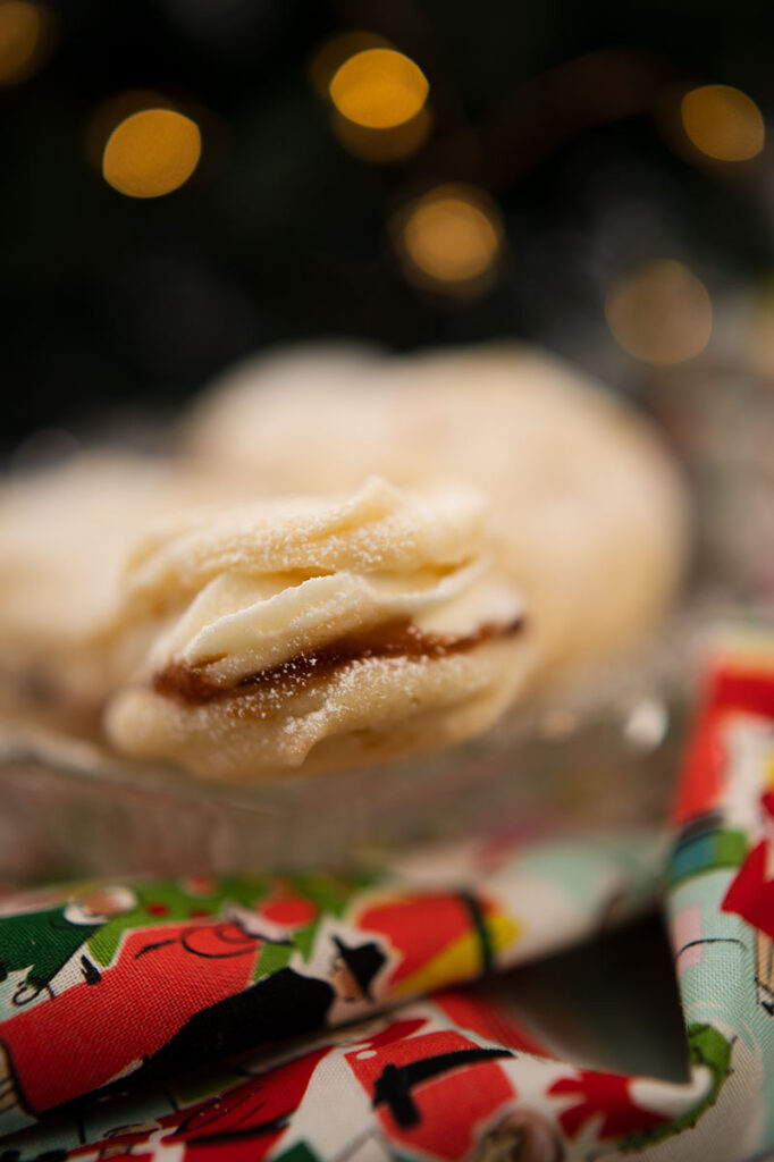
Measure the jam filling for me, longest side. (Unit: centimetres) 4.0
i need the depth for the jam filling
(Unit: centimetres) 11.7
